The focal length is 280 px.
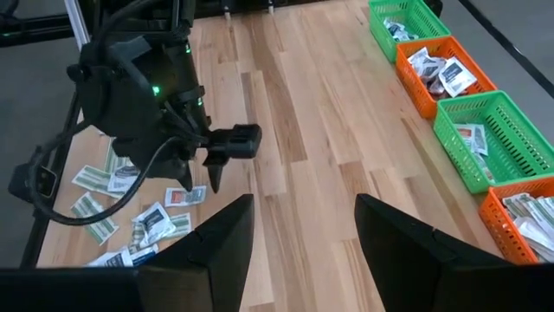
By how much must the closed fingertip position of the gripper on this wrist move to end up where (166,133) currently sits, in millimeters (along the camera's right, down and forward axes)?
(-124, -41, 166)

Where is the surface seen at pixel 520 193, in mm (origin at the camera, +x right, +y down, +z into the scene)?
(323, 51, 376)

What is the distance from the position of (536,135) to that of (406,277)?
1.529ft

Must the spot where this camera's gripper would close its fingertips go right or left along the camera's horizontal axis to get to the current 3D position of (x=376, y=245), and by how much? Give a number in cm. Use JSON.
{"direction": "right", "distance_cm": 1.9}

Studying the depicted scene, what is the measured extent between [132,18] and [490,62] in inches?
85.41

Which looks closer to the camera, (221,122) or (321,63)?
(221,122)

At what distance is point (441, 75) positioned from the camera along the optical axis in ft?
1.536

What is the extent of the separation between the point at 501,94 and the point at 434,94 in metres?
0.094

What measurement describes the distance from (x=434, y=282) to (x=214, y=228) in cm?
5.4

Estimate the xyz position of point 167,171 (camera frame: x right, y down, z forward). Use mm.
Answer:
(-120, 16, 292)

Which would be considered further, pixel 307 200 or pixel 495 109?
pixel 495 109

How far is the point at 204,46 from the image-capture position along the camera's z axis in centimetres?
62.4

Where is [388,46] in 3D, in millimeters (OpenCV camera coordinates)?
(212, -219, 558)

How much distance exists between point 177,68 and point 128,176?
0.807 ft

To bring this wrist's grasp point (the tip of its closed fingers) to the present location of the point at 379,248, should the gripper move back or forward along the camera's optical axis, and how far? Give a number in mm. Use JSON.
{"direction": "back", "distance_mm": 24}

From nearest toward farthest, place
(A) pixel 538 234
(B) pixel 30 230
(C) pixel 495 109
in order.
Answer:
1. (A) pixel 538 234
2. (B) pixel 30 230
3. (C) pixel 495 109

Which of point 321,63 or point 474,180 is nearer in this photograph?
point 474,180

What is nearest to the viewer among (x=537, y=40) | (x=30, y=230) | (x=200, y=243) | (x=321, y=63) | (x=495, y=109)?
(x=200, y=243)

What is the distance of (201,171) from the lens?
0.450m

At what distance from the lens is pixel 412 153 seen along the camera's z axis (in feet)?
1.486

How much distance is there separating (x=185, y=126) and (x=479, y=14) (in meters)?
2.568

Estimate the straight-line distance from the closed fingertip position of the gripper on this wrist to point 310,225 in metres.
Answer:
0.299

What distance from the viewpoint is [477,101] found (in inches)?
17.51

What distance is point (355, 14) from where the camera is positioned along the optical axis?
0.667 metres

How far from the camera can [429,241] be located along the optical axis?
2.63 inches

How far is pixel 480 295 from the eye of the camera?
0.158ft

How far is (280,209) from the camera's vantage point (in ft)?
1.346
